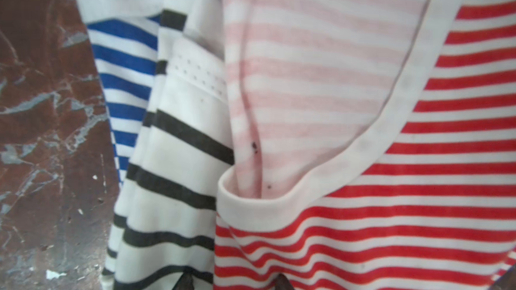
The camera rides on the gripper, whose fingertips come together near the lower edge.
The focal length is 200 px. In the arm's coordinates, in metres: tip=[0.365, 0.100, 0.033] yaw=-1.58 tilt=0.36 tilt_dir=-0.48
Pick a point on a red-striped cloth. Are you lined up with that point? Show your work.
Red-striped cloth: at (389, 235)
Where the gripper would land: (232, 282)
Offset right in the image ≈ 0.071 m
Offset up in the image ≈ 0.023 m
Image right, in the arm's axes = (cos(yaw), sin(yaw)) = (cos(-1.58), sin(-1.58)) = (-0.009, -1.000)
Image up, in the arm's axes = (-sin(yaw), cos(yaw)) = (1.000, -0.009)
Move = offset right * image right + offset up * image up = 0.071 * (-0.009, -1.000) + 0.023 * (1.000, -0.009) = (0.022, -0.071) m
Target = tip + move = (0.365, 0.100) + (0.022, -0.071) = (0.387, 0.029) m
Length of the move = sqrt(0.022^2 + (-0.071)^2) = 0.074 m
Lined up (within 0.02 m)? 0.074 >= 0.02, so no
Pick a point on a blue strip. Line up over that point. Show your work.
Blue strip: at (117, 27)
Where the gripper would land: (232, 282)
Offset right in the image ≈ -0.044 m
Offset up in the image ≈ 0.099 m
Image right, in the arm's axes = (cos(yaw), sin(yaw)) = (cos(-1.58), sin(-1.58)) = (-0.009, -1.000)
Image up, in the arm's axes = (-sin(yaw), cos(yaw)) = (1.000, -0.009)
Move = offset right * image right + offset up * image up = -0.044 * (-0.009, -1.000) + 0.099 * (1.000, -0.009) = (0.099, 0.043) m
Target = tip + move = (0.365, 0.100) + (0.099, 0.043) = (0.464, 0.143) m
Length of the move = sqrt(0.099^2 + 0.043^2) = 0.108 m
Lined up to begin with (within 0.02 m)? 0.108 >= 0.02, so no
